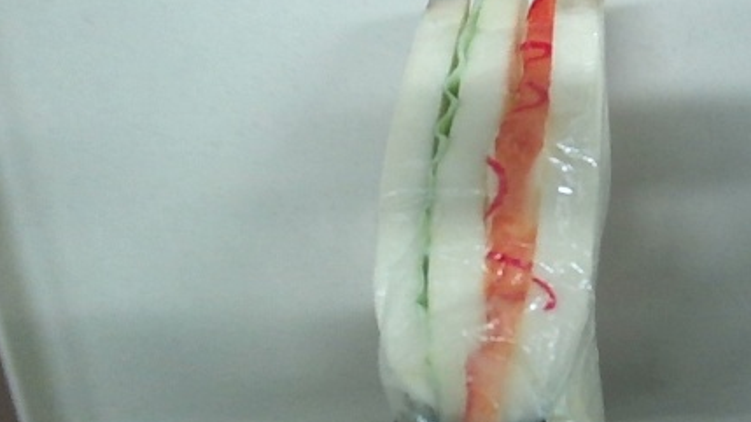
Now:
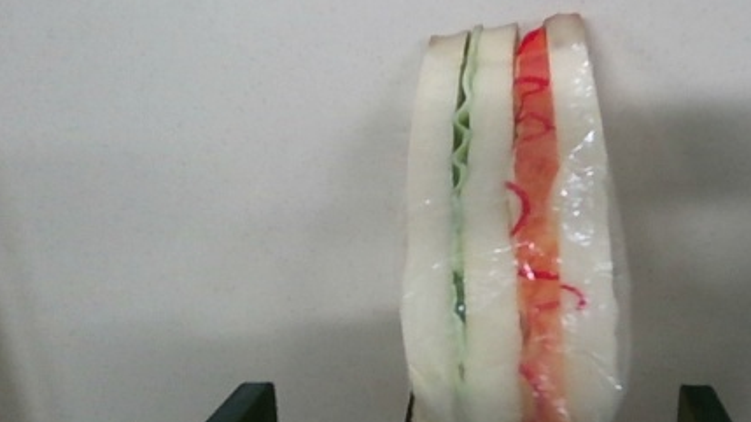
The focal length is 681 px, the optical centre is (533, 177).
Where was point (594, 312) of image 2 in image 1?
moved
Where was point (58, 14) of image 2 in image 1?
[97, 0]
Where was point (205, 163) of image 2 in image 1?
[236, 145]
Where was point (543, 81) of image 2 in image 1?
moved
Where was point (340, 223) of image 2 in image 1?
[364, 203]
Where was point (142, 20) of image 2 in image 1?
[179, 7]
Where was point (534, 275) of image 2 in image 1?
moved
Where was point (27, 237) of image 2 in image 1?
[58, 213]
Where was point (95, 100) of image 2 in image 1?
[130, 83]
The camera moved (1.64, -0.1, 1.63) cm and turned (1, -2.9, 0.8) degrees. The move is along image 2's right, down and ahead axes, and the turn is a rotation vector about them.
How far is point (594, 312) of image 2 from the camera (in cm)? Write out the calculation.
Match in image 1: it moved, so can't triangulate
Depth ≈ 13.5 cm
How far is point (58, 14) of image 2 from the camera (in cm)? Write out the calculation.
Match in image 1: (97, 0)
Lens distortion: small
With the camera's turn undone = (97, 0) rotated by (-1, 2.9, -0.8) degrees = (144, 23)
Disparity in x = 144 − 58 = 86 px
Pixels from centre = 144 − 533 = -389 px
Depth = (focal length × move right − pixels from centre × move ahead) / disparity = (681 × 1.64 − (-389) × 1.63) / 86 = (1116.84 − (-634.07)) / 86 = 1750.91 / 86 = 20.4 cm
